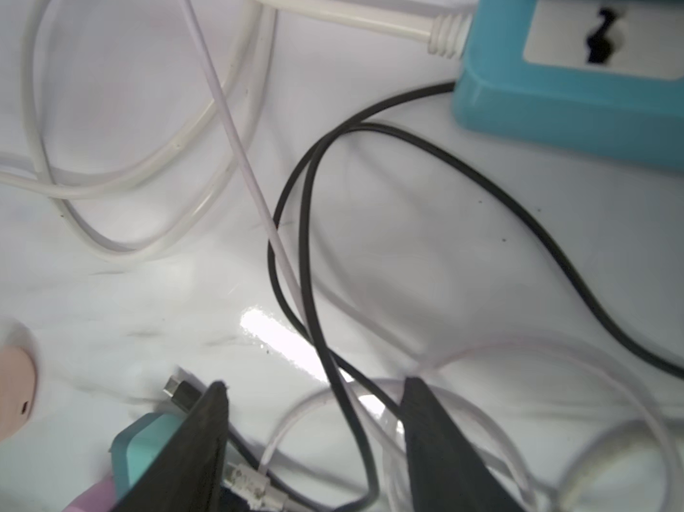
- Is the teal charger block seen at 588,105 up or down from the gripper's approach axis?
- up
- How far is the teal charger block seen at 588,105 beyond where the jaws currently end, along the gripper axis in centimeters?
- 2.3 centimetres
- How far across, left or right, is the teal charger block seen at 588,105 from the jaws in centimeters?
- right by 7.0 centimetres
